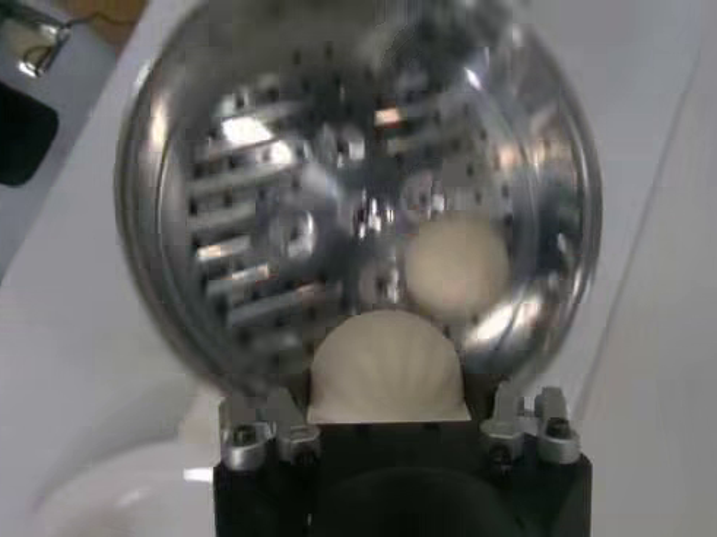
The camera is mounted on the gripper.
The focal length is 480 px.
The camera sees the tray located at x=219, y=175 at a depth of 0.35 m.
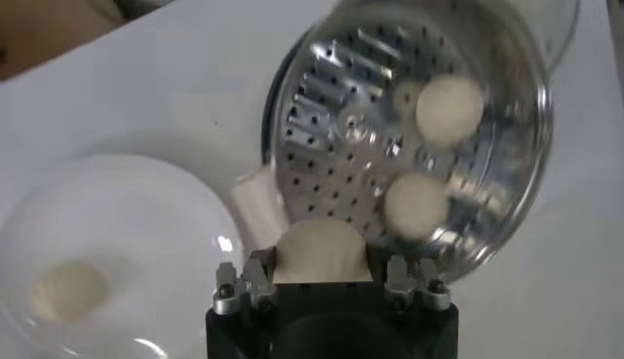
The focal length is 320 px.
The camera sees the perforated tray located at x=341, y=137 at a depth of 0.36 m.
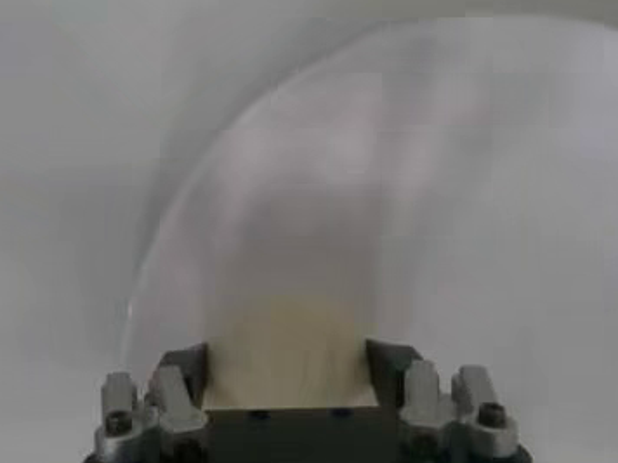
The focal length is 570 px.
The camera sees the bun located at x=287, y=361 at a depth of 0.23 m.
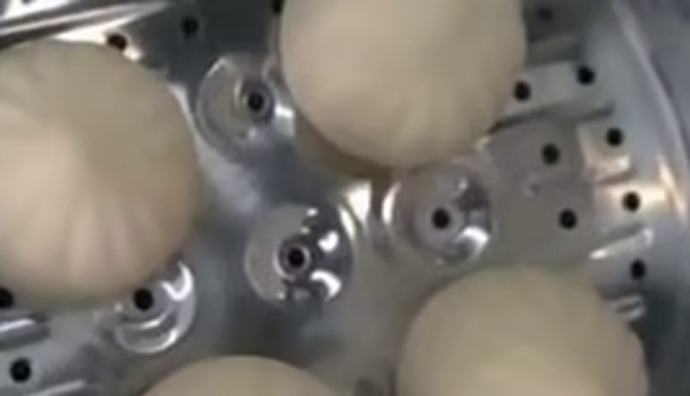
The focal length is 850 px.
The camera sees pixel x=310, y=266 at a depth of 0.28 m.
